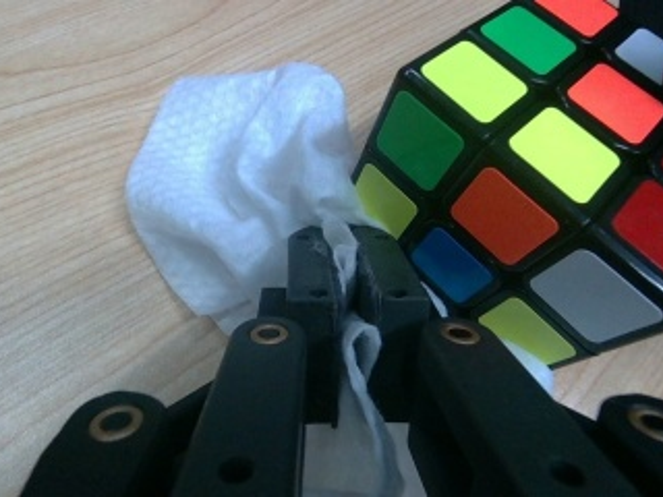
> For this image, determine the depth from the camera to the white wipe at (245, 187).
0.100 meters
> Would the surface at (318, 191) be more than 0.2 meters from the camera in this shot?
no
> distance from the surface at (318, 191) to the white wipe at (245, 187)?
0.017 meters
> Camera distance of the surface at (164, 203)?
0.099 meters
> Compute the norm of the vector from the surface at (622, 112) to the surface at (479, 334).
0.047 meters
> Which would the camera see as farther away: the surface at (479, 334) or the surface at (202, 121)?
the surface at (202, 121)
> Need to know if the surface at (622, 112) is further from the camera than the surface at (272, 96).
no
